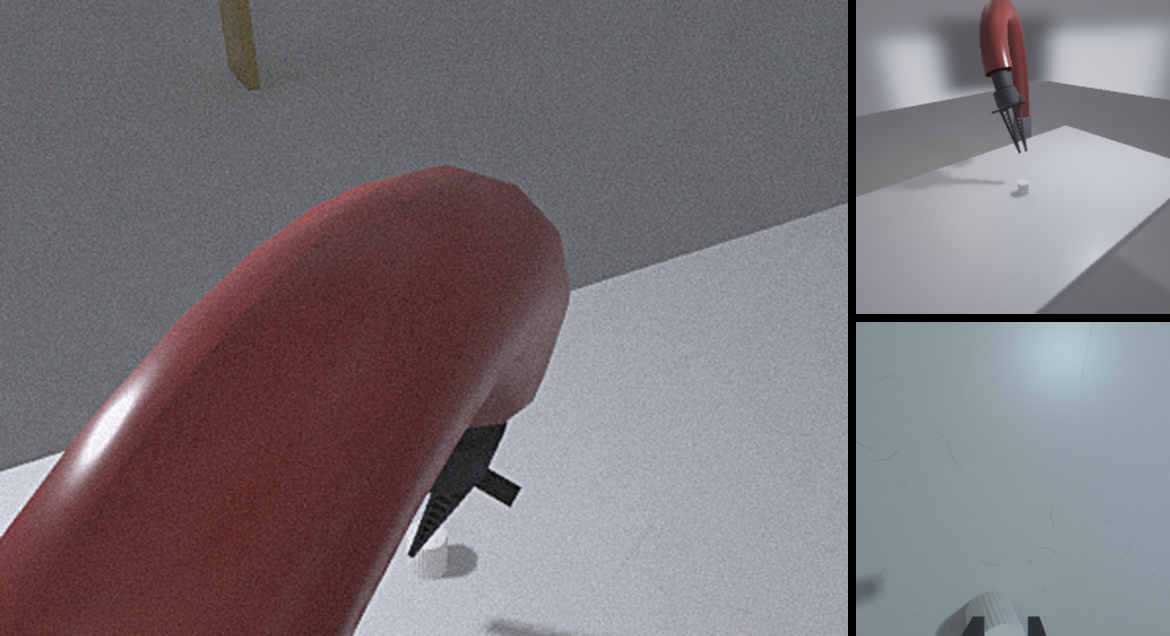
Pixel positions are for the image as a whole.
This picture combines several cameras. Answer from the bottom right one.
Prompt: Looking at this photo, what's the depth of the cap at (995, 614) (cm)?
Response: 20.0 centimeters

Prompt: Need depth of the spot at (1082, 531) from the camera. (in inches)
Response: 9.0 inches

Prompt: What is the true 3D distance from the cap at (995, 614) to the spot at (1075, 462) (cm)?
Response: 9.9 centimeters

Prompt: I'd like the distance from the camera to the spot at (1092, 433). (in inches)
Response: 8.3 inches

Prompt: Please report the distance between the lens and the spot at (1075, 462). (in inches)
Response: 8.4 inches

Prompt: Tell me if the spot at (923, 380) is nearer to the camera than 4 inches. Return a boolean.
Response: false

